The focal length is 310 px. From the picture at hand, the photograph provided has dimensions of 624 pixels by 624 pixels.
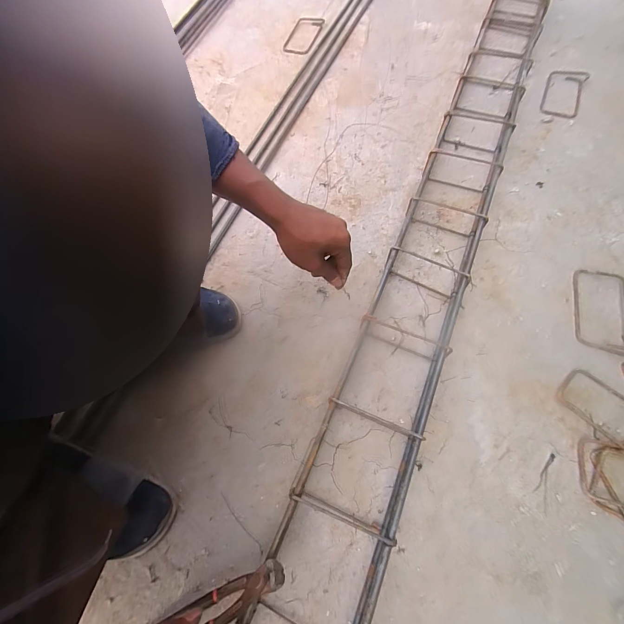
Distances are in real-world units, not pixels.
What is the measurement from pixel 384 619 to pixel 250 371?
38.7 cm

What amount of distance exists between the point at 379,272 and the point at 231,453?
419 millimetres

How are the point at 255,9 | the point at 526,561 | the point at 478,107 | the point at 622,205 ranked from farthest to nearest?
the point at 255,9
the point at 478,107
the point at 622,205
the point at 526,561

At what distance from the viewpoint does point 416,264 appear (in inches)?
24.44

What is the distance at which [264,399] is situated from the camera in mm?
534

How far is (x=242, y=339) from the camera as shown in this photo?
1.903 ft

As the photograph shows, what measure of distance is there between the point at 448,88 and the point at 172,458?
1058mm

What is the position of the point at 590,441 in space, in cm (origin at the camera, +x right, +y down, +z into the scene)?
(42.4, 19.7, 47.6)

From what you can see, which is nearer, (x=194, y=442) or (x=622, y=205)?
(x=194, y=442)

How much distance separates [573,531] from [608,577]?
0.184ft

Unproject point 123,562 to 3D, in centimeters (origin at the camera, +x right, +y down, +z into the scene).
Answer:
(-26.9, 35.7, 44.8)

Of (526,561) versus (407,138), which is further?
(407,138)

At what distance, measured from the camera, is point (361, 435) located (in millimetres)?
500

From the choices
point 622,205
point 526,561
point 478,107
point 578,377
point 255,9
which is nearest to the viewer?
point 526,561

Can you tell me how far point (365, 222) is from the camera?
670mm

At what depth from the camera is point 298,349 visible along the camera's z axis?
0.566 meters

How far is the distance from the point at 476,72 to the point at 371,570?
1.126 m

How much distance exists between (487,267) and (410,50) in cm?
73.1

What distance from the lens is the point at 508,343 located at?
1.803 ft

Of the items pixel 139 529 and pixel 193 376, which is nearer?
pixel 139 529

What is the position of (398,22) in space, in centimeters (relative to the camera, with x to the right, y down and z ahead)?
(26.1, -87.6, 94.9)

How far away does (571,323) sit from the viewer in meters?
0.558

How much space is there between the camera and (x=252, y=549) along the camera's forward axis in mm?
443
